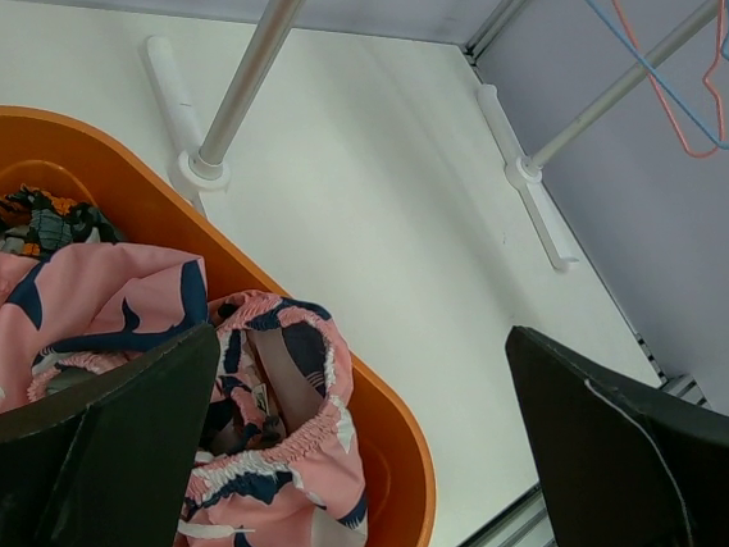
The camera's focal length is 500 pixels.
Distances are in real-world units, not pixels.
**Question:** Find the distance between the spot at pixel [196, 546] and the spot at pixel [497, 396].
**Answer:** 41.2 cm

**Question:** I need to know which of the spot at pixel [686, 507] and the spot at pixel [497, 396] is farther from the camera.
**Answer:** the spot at pixel [497, 396]

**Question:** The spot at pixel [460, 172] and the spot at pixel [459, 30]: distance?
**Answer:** 35.9 cm

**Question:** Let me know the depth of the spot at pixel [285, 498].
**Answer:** 31.1 cm

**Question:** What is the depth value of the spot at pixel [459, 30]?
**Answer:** 94.8 cm

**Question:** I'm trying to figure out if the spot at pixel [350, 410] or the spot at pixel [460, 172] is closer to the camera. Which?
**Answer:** the spot at pixel [350, 410]

